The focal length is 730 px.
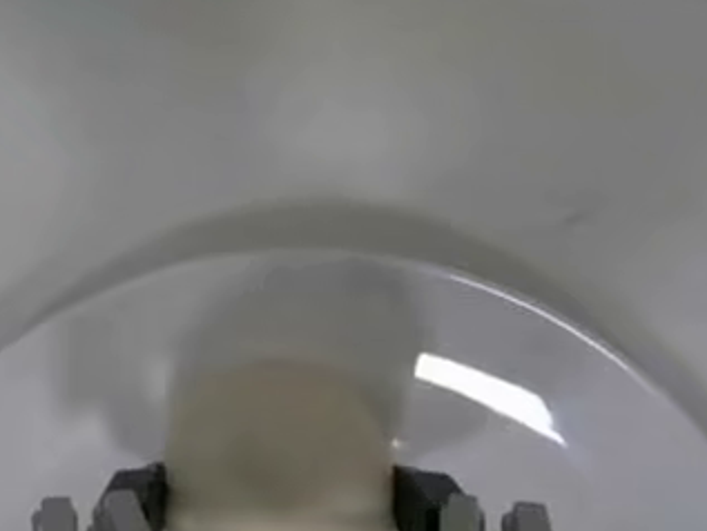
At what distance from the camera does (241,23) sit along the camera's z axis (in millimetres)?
264

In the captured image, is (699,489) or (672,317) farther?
(672,317)

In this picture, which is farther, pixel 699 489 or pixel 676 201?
pixel 676 201

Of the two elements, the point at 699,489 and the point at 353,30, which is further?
the point at 353,30

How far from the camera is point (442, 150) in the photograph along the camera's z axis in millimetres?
270

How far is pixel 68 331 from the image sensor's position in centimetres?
21.1

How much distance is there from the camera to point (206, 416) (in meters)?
0.23

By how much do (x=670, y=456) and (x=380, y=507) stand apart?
0.310 feet

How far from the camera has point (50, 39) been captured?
0.819 ft

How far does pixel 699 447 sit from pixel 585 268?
0.07m

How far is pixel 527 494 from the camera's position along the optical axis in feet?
0.81

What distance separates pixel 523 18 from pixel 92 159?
0.17 m

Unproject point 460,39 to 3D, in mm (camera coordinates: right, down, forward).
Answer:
(37, -82, 279)

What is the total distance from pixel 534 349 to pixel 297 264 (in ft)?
0.26

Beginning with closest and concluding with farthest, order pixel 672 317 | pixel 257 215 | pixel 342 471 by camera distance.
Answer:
pixel 342 471 → pixel 257 215 → pixel 672 317

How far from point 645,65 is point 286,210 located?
0.14 metres

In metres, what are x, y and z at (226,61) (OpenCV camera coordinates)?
(-0.046, -0.072, 0.261)

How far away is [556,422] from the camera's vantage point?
0.24 meters

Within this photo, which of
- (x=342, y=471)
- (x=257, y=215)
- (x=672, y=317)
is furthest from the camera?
(x=672, y=317)

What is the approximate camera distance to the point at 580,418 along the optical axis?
24.5 centimetres

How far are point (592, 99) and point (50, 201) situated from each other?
0.649 feet

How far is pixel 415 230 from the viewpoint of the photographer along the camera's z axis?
26.3cm

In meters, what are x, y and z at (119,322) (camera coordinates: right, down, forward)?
(-0.072, 0.017, 0.216)
